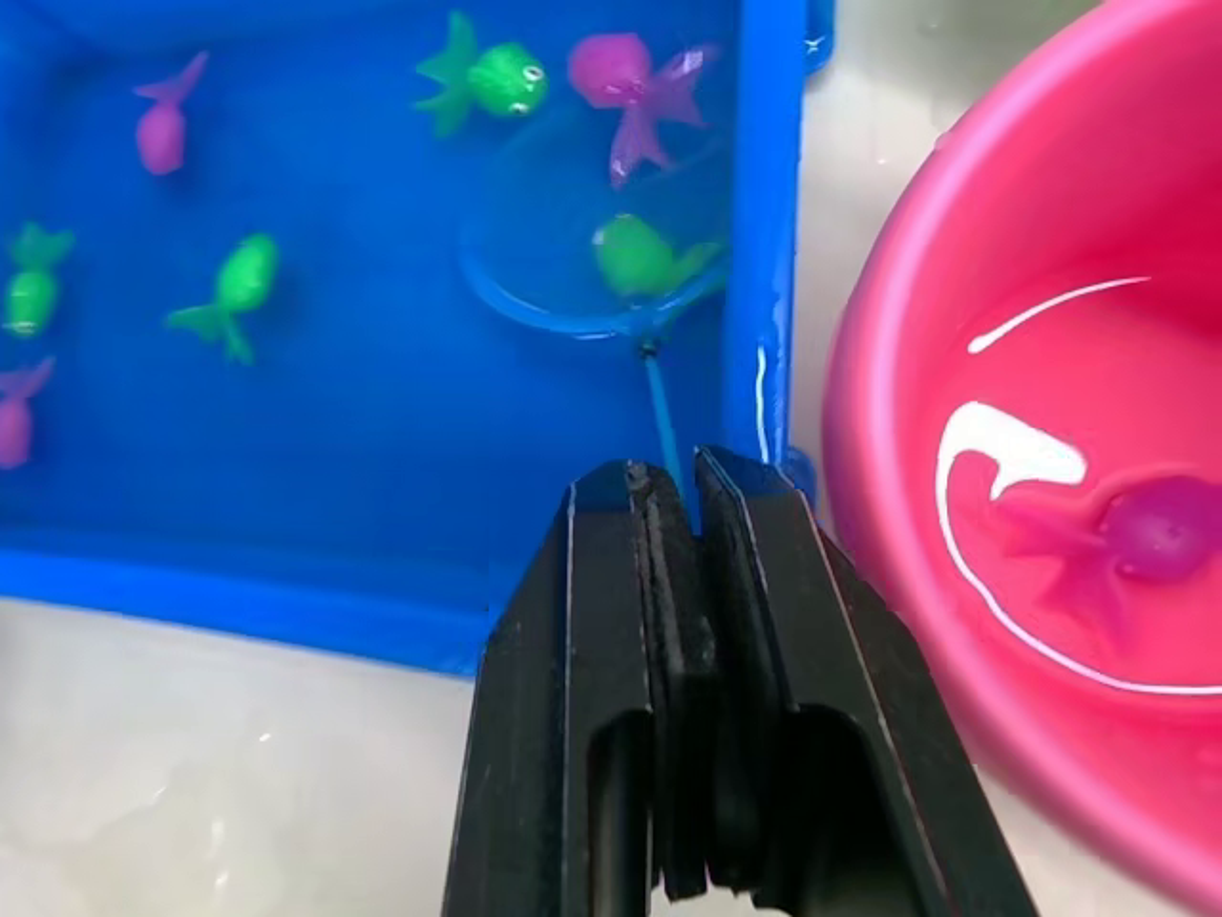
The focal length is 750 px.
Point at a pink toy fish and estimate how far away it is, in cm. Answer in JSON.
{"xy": [613, 75], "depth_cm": 18.2}
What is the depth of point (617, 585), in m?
0.065
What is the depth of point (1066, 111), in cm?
10.1
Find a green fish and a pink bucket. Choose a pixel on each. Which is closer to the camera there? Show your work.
Green fish: pixel (503, 77), depth: about 19.1 cm
Pink bucket: pixel (1033, 316), depth: about 15.7 cm
Depths: 15.7 < 19.1
Closer to the camera: pink bucket
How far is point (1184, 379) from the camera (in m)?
0.149
